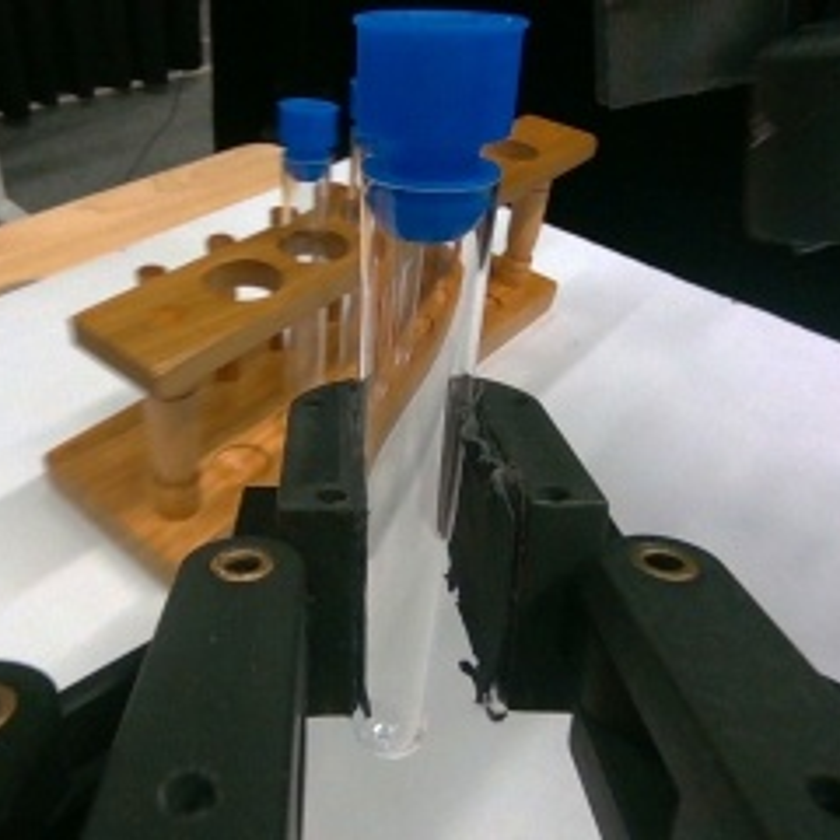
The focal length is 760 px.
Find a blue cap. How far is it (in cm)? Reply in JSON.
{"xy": [306, 113], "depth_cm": 20.9}
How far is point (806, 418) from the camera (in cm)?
32.5
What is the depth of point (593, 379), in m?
0.34
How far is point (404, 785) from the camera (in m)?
0.20
